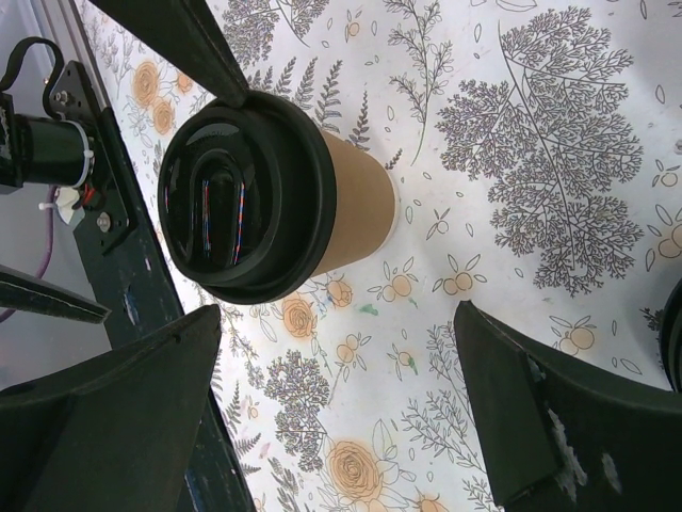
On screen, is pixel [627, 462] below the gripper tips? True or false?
True.
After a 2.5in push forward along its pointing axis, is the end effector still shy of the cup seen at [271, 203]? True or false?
False
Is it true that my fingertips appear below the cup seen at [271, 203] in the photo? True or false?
True.
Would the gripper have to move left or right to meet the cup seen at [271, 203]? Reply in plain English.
I'd say left.
